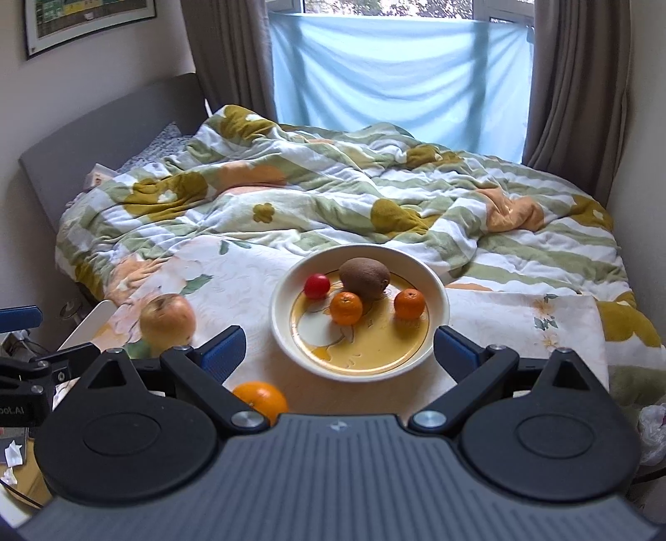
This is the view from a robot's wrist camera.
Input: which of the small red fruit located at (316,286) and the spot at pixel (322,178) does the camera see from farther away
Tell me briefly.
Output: The spot at pixel (322,178) sits farther back.
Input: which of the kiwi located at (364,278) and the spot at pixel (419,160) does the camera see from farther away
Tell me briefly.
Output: The spot at pixel (419,160) sits farther back.
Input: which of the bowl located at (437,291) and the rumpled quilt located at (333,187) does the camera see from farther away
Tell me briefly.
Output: The rumpled quilt sits farther back.
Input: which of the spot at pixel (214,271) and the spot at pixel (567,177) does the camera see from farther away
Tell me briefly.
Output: The spot at pixel (567,177) sits farther back.
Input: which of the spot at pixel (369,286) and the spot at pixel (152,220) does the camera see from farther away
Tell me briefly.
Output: The spot at pixel (152,220) sits farther back.
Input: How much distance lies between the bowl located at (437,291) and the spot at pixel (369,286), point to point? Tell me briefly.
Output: approx 7.7 centimetres
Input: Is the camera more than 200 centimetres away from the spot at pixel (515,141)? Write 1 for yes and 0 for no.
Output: 0
